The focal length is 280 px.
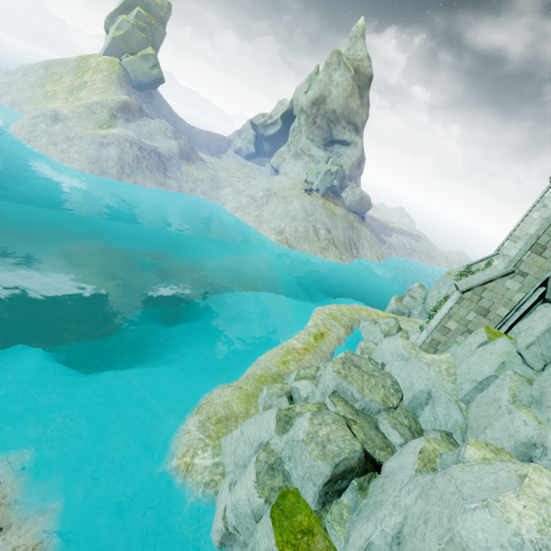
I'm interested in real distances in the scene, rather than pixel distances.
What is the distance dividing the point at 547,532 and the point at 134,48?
239 feet

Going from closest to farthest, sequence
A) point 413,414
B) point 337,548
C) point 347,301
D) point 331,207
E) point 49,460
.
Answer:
point 337,548, point 49,460, point 413,414, point 347,301, point 331,207

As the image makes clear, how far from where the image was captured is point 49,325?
2053 centimetres

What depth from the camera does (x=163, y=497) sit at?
32.8ft

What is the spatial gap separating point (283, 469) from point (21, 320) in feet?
68.0

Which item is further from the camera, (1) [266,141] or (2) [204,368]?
(1) [266,141]

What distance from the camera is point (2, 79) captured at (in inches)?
1893

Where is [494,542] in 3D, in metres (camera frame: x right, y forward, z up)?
(3.77, 4.75, -4.61)

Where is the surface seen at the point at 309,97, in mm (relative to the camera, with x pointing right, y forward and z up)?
(5875, 47594, 30713)

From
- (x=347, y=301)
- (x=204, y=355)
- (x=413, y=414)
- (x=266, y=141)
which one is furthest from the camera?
(x=266, y=141)

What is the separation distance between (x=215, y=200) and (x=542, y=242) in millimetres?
37614

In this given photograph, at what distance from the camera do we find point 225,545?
29.6 feet

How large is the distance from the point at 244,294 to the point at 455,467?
67.9ft

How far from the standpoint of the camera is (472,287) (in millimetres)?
12297

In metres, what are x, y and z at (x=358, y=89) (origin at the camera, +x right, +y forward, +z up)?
(14.47, 47.97, 32.30)

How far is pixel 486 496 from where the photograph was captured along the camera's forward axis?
5.22 meters

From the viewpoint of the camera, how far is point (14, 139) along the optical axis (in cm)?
3338

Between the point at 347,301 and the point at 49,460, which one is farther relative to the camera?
the point at 347,301

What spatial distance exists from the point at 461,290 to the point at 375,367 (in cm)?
522

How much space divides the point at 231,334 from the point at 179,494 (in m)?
10.1

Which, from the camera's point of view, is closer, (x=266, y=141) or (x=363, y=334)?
(x=363, y=334)

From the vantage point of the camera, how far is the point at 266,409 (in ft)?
43.3

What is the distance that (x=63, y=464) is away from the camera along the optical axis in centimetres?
959
